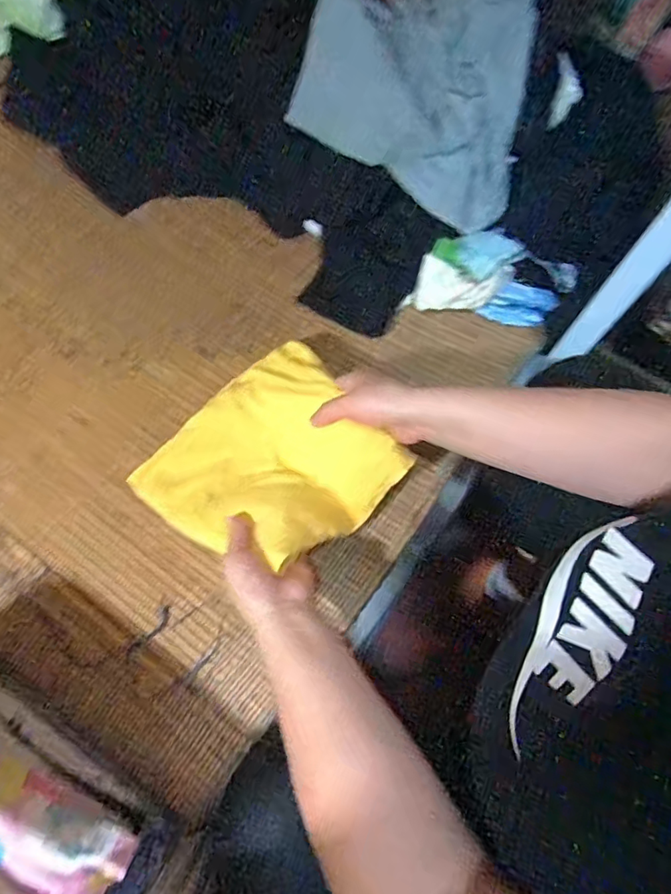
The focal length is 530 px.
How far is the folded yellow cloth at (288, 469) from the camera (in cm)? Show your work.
Edge pixels: (162, 520), (324, 363)
Actual span ≈ 21.7 cm
Span in the image = √((324 - 162)² + (520 - 363)²) = 226 px
Distance from the camera = focal length · actual span / span in the image = 530 · 21.7 / 226 = 50.9 cm
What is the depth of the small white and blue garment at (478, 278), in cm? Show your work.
Edge pixels: (421, 260), (574, 287)
Actual span ≈ 17.0 cm
Span in the image = √((574 - 421)² + (287 - 260)²) = 155 px
Distance from the camera = focal length · actual span / span in the image = 530 · 17.0 / 155 = 58.1 cm
